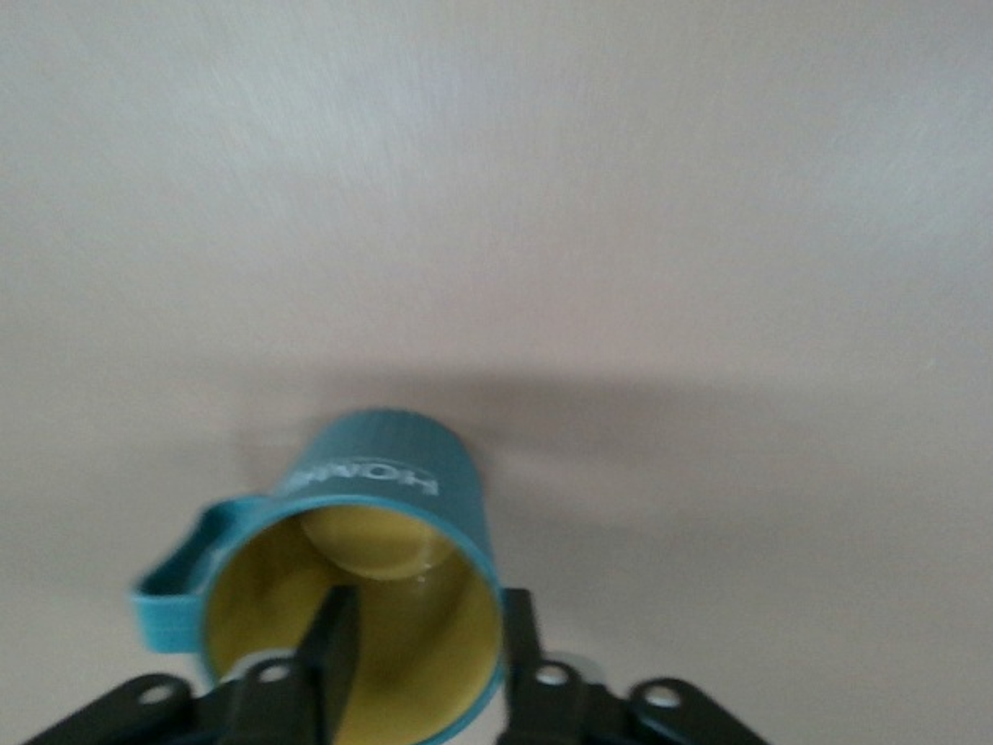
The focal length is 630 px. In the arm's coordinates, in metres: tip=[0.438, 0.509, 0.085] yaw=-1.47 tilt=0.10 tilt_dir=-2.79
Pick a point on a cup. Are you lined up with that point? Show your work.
Cup: pixel (410, 567)
Where the gripper would land: (439, 491)
Gap right in the picture ~ -0.011 m
Gap up in the picture ~ -0.024 m
Picture right, in the arm's axes = (cos(yaw), sin(yaw)) = (cos(-1.47), sin(-1.47)) = (0.101, -0.995)
Picture up, in the arm's axes = (-sin(yaw), cos(yaw)) = (0.995, 0.101)
Move = gap right * picture right + gap up * picture up = -0.011 * (0.101, -0.995) + (-0.024) * (0.995, 0.101) = (-0.025, 0.009) m
New position = tip + move = (0.438, 0.509) + (-0.025, 0.009) = (0.413, 0.518) m
Length of the move = sqrt((-0.025)**2 + 0.009**2) = 0.027 m
Lined up (within 0.02 m)? 0.027 >= 0.02, so no
